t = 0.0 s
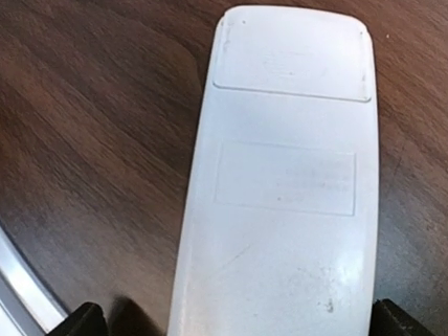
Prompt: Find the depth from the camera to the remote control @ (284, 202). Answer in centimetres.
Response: 9 centimeters.

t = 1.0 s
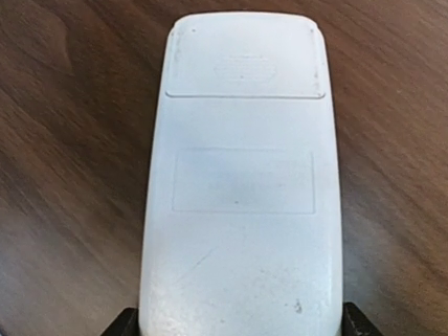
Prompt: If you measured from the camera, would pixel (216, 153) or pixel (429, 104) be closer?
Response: Pixel (216, 153).

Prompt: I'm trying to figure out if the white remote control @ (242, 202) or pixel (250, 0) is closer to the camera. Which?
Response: The white remote control @ (242, 202).

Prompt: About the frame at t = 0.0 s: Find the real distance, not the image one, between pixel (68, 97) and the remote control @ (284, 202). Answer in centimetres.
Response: 9 centimeters.

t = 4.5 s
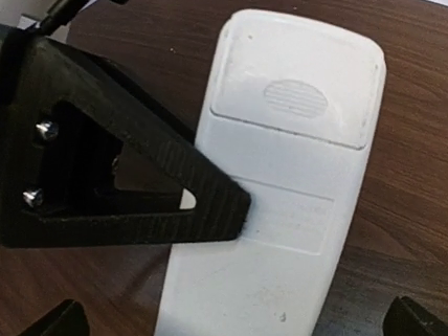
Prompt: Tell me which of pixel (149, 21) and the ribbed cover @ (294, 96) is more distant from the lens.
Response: Pixel (149, 21).

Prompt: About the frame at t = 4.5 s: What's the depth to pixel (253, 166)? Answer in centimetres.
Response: 10 centimeters.

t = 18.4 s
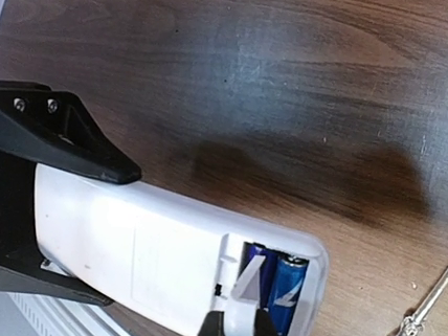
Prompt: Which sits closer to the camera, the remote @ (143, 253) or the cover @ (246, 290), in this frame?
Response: The cover.

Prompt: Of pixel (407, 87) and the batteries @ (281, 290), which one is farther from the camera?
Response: Pixel (407, 87).

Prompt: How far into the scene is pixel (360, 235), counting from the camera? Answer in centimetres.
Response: 19 centimeters.

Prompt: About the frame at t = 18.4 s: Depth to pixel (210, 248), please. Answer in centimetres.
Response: 11 centimeters.

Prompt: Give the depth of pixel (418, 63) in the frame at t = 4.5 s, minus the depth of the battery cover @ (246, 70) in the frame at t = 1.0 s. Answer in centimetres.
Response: 26 centimeters.

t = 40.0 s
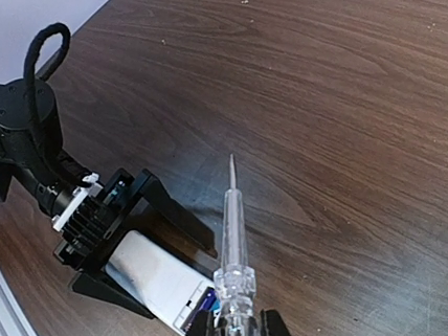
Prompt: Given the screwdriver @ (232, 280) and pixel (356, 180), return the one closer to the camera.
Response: The screwdriver @ (232, 280).

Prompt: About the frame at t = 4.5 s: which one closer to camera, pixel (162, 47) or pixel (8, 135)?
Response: Pixel (8, 135).

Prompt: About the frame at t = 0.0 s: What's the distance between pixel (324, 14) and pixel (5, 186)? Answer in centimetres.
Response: 13 centimeters.

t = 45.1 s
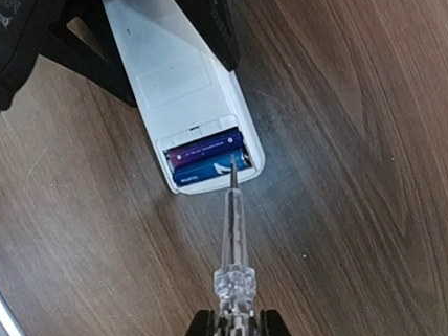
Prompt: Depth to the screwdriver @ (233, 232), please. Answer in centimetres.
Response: 11 centimeters.

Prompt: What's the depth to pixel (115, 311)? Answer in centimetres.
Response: 21 centimeters.

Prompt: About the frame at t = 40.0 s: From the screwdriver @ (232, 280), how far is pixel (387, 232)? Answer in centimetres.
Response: 22 centimeters.

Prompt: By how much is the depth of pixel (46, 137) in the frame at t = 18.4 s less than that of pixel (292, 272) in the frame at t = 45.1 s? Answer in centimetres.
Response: 10 centimeters.

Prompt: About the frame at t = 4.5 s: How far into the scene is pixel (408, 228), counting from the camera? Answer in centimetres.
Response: 25 centimeters.

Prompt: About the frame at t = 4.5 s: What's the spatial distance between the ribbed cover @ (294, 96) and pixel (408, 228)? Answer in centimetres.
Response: 20 centimeters.

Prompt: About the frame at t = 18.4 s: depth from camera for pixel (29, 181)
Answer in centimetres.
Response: 17 centimeters.

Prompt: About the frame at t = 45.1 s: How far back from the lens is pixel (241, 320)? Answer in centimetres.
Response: 9 centimeters.

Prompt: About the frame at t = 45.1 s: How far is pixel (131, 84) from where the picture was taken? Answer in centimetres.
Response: 17 centimeters.

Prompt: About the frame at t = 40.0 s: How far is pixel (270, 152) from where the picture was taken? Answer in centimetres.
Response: 35 centimeters.

